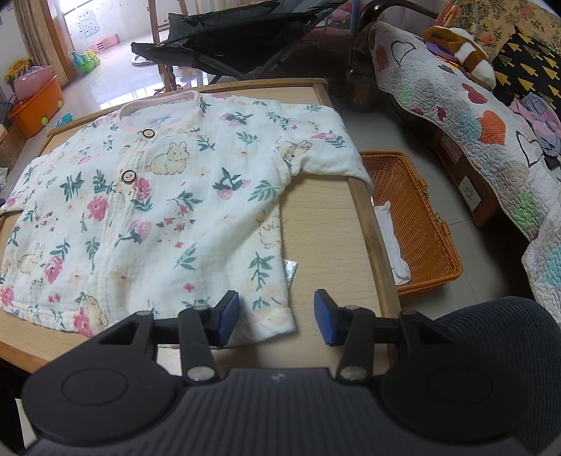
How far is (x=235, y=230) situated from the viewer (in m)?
0.18

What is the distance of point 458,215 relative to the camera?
2.476 feet

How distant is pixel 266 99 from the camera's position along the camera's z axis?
1.002 feet

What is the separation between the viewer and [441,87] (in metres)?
0.56

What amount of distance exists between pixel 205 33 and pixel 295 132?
57.3 centimetres

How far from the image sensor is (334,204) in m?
0.21

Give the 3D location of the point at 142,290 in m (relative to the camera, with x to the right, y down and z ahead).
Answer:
(-0.096, 0.040, 0.165)

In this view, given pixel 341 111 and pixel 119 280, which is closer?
pixel 119 280

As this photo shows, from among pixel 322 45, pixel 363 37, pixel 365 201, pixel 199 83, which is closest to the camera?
pixel 365 201

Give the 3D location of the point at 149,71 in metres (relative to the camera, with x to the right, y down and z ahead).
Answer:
(-0.993, -1.268, 1.556)

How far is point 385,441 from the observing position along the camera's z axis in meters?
0.03

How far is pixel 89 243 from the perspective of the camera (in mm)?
187

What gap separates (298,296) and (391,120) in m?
1.16

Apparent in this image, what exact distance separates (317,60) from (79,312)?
1364mm

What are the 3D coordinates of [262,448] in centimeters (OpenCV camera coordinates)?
(-0.2, 3.6, 3.3)

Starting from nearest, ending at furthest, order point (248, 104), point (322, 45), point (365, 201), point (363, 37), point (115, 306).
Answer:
point (115, 306) → point (365, 201) → point (248, 104) → point (363, 37) → point (322, 45)

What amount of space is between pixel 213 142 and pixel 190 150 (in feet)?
0.08

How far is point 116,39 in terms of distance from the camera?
250.9 cm

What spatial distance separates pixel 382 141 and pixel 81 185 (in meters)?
1.03

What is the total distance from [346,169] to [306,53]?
119.3cm

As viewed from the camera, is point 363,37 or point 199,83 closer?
point 363,37

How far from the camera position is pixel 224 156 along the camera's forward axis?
0.24 metres

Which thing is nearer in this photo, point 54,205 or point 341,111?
point 54,205
